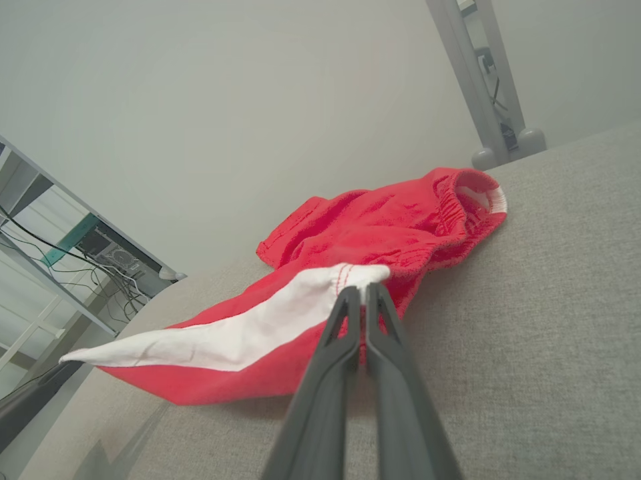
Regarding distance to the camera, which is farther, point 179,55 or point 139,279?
point 139,279

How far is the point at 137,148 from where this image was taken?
794mm

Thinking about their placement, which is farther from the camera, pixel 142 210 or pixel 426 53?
pixel 142 210

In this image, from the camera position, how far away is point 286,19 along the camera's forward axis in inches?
19.94

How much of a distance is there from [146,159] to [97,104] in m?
0.142

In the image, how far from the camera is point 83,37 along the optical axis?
0.644 m

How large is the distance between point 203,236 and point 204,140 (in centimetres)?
31.0

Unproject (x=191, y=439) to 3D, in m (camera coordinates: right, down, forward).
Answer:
(-0.097, 0.151, 0.257)

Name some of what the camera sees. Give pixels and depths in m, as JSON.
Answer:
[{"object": "shelving rack", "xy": [22, 343], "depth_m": 2.374}]

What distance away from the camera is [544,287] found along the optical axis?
16.6 cm

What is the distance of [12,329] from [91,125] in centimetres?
237.4

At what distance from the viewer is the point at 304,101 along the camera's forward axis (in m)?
0.585

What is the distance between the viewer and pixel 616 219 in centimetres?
17.0

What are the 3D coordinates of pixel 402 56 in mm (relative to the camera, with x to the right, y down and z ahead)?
(123, -279, 483)

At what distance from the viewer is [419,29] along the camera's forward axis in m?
0.452

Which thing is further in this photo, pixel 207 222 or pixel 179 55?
pixel 207 222

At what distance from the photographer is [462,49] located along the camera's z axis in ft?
1.486

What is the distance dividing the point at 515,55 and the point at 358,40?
0.230 m
